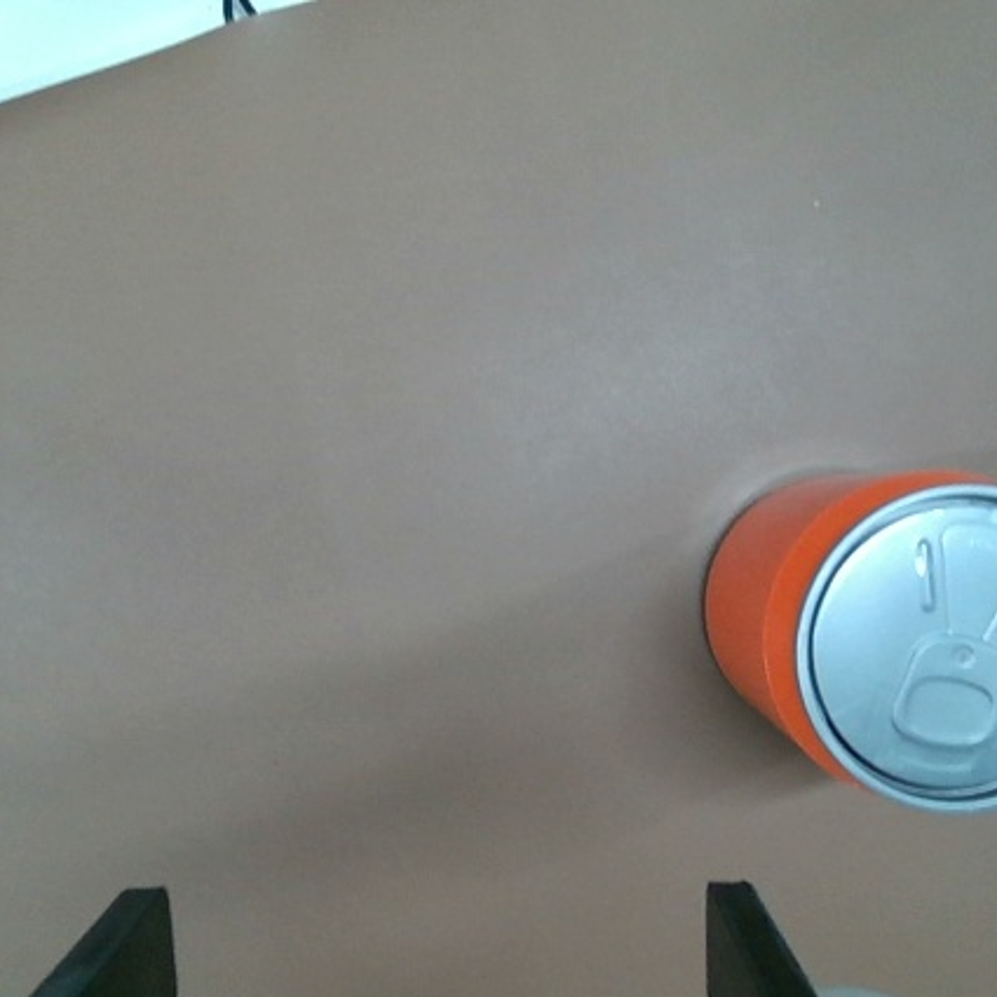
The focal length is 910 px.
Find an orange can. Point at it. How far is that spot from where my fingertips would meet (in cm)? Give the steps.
Where the fingertips would meet: pixel (441, 897), depth ≈ 16.4 cm
Orange can: pixel (925, 622), depth ≈ 45.9 cm
Forward = object depth − fingertip depth = 45.9 − 16.4 = 29.5 cm
Right of the fingertips ≈ 22.6 cm
Down from the fingertips ≈ -3.1 cm
Total distance = √(forward² + right² + down²) = √(29.5² + 22.6² + (-3.1)²) = 37.3 cm
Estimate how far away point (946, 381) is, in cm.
63.9
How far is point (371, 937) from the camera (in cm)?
69.3
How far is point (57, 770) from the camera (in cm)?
69.2
